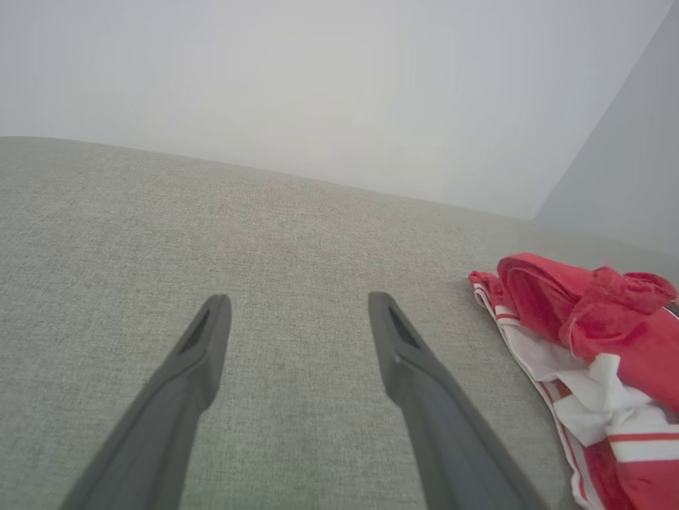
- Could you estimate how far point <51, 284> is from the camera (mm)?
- ~197 millimeters.
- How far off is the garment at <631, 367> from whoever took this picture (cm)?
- ~20.7 centimeters.
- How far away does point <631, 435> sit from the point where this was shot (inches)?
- ~7.4 inches.
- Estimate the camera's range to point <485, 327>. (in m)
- ~0.264 meters.
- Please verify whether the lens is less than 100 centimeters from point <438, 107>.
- Yes.
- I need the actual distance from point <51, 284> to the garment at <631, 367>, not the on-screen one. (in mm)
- ~349 millimeters.
